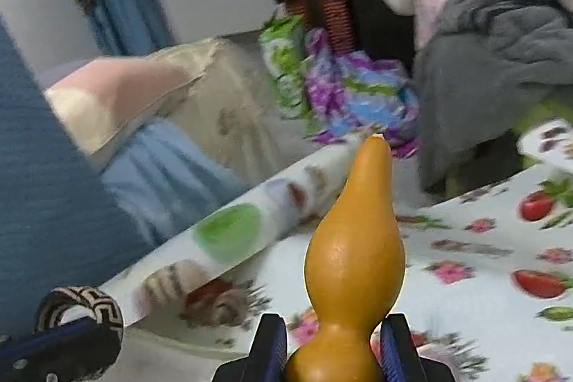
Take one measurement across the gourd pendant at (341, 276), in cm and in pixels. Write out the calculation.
True span ≈ 2.8 cm
Edges: (304, 270), (401, 287)
Span in pixels = √((401 − 304)² + (287 − 270)²) = 98 px
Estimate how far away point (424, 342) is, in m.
0.396
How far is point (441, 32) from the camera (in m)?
0.748
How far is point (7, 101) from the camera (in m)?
0.341
